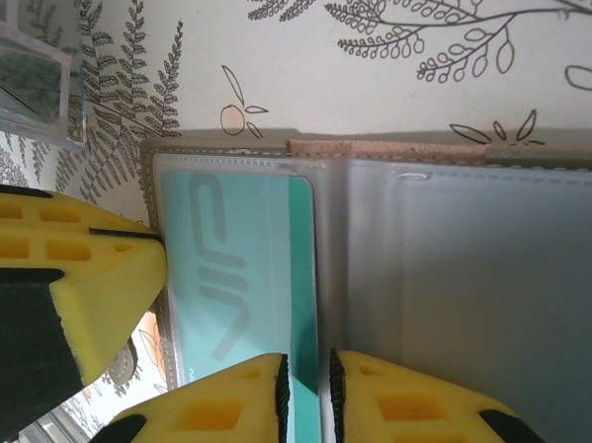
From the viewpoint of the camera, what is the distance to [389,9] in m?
0.073

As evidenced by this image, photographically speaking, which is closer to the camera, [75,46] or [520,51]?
[520,51]

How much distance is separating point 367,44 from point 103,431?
0.084 metres

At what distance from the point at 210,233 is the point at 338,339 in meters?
0.045

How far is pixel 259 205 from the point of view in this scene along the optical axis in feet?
0.310

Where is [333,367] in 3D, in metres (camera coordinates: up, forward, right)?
(-0.033, 0.086, 0.008)

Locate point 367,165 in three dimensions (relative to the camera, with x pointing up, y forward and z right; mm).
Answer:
(12, 79, 15)

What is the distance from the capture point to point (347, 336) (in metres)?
0.091

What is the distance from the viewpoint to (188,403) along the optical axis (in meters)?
0.070

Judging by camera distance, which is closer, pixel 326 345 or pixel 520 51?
pixel 520 51

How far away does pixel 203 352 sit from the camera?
0.124 m

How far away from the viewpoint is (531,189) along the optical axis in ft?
0.205

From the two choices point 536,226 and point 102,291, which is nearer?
point 536,226

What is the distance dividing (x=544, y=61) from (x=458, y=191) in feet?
0.081

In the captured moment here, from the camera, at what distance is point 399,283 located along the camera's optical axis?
8.0 centimetres

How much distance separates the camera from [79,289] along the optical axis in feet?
0.296

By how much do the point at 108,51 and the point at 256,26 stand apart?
62mm
